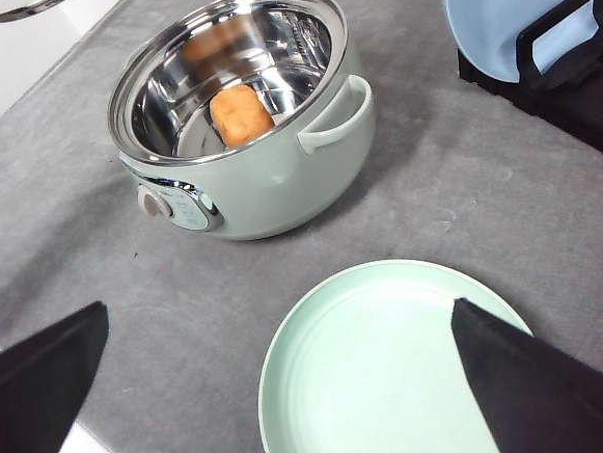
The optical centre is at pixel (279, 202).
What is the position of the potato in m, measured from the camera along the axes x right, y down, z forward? (-0.036, -0.085, 0.444)
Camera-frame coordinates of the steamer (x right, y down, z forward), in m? (-0.023, -0.020, 0.377)
